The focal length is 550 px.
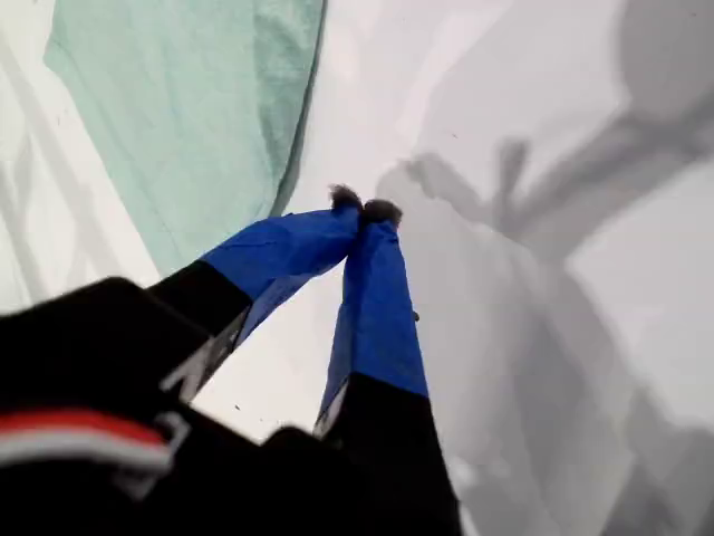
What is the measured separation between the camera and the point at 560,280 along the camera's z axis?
0.142 meters

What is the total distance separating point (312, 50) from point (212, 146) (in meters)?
0.066

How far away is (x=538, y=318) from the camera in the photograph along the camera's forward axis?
0.488ft

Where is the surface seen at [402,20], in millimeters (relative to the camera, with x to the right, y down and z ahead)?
(14, -69, 153)

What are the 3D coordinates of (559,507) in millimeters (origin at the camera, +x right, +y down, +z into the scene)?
(59, 68, 158)

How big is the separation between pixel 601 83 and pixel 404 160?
5.8cm

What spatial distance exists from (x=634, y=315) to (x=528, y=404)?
41mm

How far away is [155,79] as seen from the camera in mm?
235

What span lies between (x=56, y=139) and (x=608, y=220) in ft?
1.104

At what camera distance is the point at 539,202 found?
0.459ft

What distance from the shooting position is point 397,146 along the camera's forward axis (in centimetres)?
16.5

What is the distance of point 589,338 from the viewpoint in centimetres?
14.0

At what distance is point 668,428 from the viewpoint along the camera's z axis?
0.436 ft

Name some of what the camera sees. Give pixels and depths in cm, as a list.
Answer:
- shirt (190, 111): 22.3 cm

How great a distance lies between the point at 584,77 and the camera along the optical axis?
125 millimetres

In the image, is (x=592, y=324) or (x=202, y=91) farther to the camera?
(x=202, y=91)

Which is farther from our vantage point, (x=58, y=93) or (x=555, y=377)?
(x=58, y=93)

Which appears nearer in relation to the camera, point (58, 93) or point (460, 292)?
point (460, 292)
